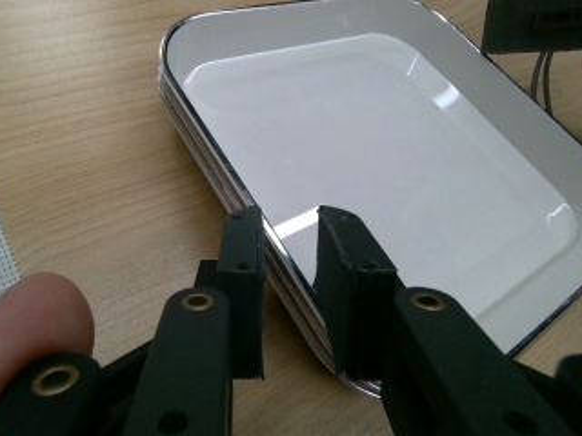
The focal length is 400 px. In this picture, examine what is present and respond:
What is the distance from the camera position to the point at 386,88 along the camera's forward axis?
0.665ft

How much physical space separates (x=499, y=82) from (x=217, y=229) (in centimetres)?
16.1

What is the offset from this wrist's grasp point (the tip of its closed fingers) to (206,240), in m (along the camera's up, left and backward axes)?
(0.000, 0.028, -0.020)

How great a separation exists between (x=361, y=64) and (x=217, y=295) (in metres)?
0.170

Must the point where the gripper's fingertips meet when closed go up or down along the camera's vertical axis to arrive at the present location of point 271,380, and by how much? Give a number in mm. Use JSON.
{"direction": "down", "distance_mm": 41}

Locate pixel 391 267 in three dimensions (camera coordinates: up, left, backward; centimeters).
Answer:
(-0.9, -1.9, -7.5)

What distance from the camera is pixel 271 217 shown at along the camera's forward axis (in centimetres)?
13.2

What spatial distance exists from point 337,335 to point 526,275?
0.417 feet

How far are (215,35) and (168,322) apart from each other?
0.135 m

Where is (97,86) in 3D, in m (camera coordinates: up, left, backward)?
(0.053, 0.078, -0.153)

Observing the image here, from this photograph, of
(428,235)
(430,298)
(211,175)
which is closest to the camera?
(430,298)

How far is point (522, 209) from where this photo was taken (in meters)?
0.193

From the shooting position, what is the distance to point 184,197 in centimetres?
14.0

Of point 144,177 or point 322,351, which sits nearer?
point 322,351

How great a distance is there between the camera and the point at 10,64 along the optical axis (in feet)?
0.473

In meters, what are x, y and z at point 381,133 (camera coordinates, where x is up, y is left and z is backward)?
(0.039, -0.041, -0.186)

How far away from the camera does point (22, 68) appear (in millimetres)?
145

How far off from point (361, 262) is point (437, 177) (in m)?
0.123

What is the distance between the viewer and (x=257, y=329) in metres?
0.073

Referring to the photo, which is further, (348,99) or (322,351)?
(348,99)

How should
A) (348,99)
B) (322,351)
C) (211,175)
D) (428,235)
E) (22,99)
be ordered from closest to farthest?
1. (322,351)
2. (211,175)
3. (22,99)
4. (428,235)
5. (348,99)

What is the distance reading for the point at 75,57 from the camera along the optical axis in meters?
0.157

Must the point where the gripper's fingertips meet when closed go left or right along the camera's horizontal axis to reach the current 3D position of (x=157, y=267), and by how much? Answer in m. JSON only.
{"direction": "left", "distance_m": 0.042}

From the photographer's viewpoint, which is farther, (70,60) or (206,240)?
(70,60)

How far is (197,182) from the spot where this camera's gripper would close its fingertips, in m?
0.051

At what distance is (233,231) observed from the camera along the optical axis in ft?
0.273

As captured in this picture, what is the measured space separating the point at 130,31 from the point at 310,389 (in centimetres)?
16.8
